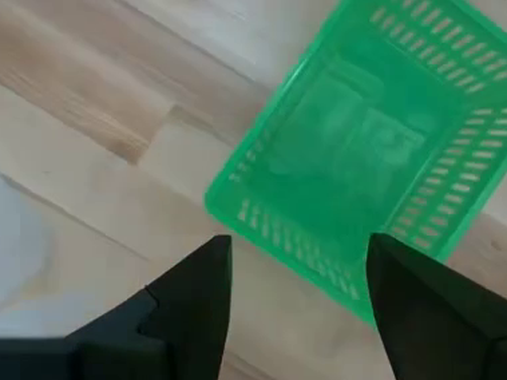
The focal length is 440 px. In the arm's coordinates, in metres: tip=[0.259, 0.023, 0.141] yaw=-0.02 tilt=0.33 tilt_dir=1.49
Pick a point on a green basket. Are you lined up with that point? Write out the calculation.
Green basket: pixel (389, 137)
Going straight down, the gripper lands at: (275, 205)
Gap right in the picture ≈ 0.069 m
Gap up in the picture ≈ 0.041 m
Picture right, in the arm's axes = (cos(yaw), sin(yaw)) = (cos(-0.02), sin(-0.02)) = (1.000, -0.020)
Picture up, in the arm's axes = (-sin(yaw), cos(yaw)) = (0.020, 1.000)
Move = gap right × picture right + gap up × picture up = 0.069 × (1.000, -0.020) + 0.041 × (0.020, 1.000) = (0.070, 0.040) m
Target = tip + move = (0.259, 0.023) + (0.070, 0.040) = (0.329, 0.063) m
Length of the move = √(0.070² + 0.040²) = 0.081 m
Lined up (within 0.02 m)? 0.081 ≥ 0.02, so no
